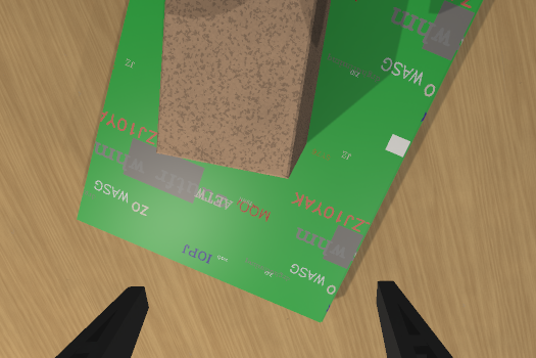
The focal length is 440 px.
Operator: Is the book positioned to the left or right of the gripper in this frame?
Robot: right
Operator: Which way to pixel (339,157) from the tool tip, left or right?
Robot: right
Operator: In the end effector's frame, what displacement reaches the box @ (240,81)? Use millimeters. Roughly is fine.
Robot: left by 10, up by 36, forward by 61
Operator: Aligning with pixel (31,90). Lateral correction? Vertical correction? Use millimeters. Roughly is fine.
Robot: left by 132, up by 11
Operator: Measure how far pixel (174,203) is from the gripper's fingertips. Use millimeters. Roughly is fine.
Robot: 131
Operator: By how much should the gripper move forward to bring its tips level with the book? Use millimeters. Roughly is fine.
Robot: 105
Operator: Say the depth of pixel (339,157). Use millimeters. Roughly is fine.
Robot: 204
